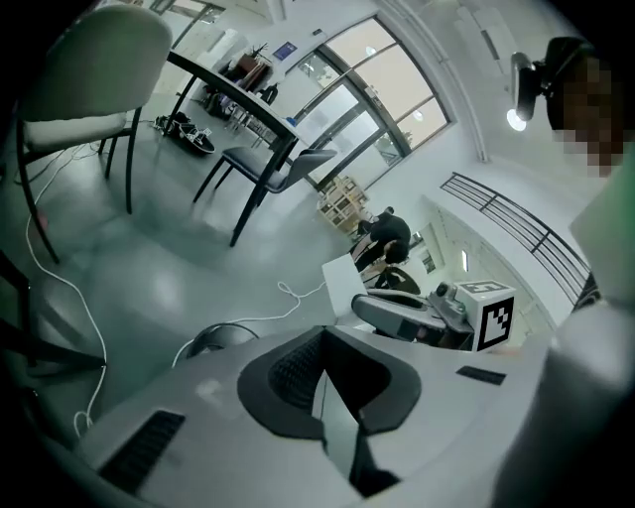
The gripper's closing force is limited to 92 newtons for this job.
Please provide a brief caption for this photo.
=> Tilted robot's-eye view of a bright indoor workspace
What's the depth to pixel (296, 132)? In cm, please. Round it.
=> 54 centimetres
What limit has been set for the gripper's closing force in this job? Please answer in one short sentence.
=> The gripper's closing force is limited to 92 newtons.
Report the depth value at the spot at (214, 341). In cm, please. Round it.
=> 49 centimetres
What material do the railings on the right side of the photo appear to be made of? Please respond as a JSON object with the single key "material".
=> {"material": "metal"}
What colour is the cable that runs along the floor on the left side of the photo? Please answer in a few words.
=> White.
